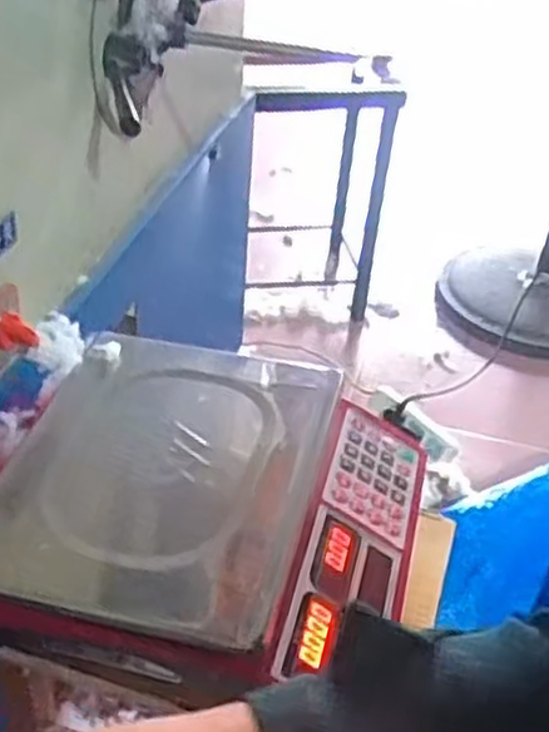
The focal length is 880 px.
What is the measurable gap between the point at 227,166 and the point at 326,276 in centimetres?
58.1

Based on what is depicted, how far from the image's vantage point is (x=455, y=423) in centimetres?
155.2

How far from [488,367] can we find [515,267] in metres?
0.310

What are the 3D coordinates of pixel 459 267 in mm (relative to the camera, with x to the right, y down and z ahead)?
(389, -206, 1872)

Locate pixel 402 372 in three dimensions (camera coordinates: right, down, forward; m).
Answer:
(0.242, 0.014, 1.667)

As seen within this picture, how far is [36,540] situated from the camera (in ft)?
1.969

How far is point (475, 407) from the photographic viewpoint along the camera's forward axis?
62.01 inches

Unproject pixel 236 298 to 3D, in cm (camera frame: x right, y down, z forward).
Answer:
(-7.2, -12.4, 164.0)

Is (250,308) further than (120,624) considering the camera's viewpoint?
Yes

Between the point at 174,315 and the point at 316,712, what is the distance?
1.315m

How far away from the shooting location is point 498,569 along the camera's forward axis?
1.127m

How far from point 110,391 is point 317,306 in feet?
3.705

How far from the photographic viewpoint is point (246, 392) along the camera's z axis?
0.732m

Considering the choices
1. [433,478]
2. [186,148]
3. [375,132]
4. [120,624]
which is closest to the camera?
[120,624]

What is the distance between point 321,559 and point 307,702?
36.5cm

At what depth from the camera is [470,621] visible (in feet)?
3.610

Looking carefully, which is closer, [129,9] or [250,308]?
[129,9]

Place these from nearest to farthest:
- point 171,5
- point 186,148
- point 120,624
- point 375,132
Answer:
1. point 120,624
2. point 171,5
3. point 186,148
4. point 375,132

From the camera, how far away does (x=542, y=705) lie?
283 mm

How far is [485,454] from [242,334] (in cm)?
50.3

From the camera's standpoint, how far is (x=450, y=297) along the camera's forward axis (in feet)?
5.947

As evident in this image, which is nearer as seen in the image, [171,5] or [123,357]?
[123,357]

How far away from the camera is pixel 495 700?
0.286 meters
